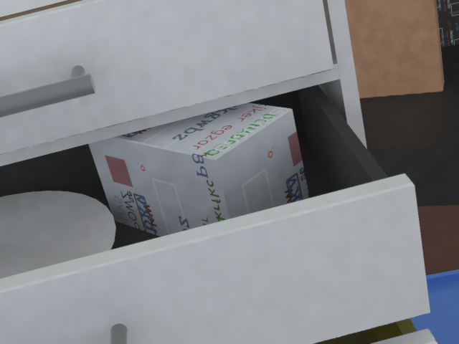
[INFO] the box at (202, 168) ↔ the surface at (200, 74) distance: 6.0 cm
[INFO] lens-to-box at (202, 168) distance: 41.5 cm
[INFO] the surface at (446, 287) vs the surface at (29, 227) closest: The surface at (29, 227)
